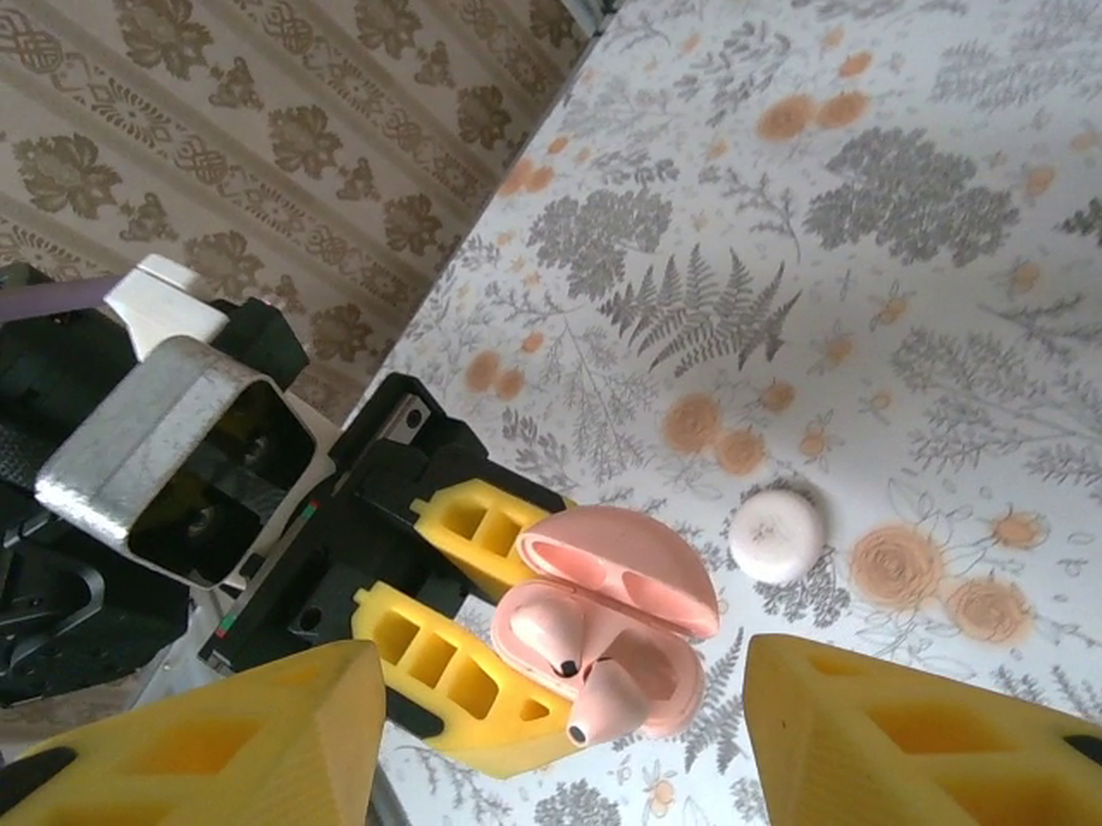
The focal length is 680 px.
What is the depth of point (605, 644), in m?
0.143
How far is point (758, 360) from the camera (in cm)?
41.7
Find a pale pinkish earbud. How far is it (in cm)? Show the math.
Position in the image: (610, 709)
Endpoints: (572, 738), (632, 679)
Apparent size = sqrt((632 - 572)**2 + (738 - 679)**2) = 84 px
True size ~ 1.6 cm
Distance from the camera = focal length * true size / apparent size = 680 * 1.6 / 84 = 13.0 cm
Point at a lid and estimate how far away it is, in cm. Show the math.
Position in the image: (606, 549)
Endpoints: (540, 521), (715, 595)
Apparent size = sqrt((715 - 540)**2 + (595 - 521)**2) = 190 px
True size ~ 4.0 cm
Distance from the camera = focal length * true size / apparent size = 680 * 4.0 / 190 = 14.3 cm
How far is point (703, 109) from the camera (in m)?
0.541
